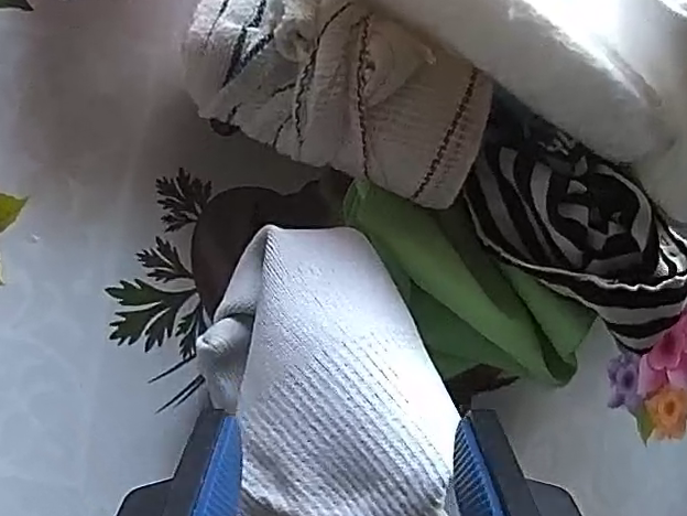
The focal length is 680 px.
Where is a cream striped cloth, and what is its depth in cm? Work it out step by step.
Position in the image: (336, 81)
Opposite edges: (192, 18), (479, 144)
Span in the image = √((479 − 192)² + (144 − 18)²) = 313 px
Actual span ≈ 7.7 cm
Distance = focal length × actual span ÷ span in the image = 680 × 7.7 ÷ 313 = 16.7 cm
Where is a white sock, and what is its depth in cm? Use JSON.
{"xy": [523, 36], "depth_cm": 14.3}
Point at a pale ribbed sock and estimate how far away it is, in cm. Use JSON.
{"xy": [336, 411], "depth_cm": 14.2}
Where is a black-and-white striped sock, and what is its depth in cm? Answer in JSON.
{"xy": [589, 235], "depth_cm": 16.9}
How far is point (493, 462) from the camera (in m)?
0.101
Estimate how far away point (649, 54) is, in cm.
14.2
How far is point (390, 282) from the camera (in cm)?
16.6
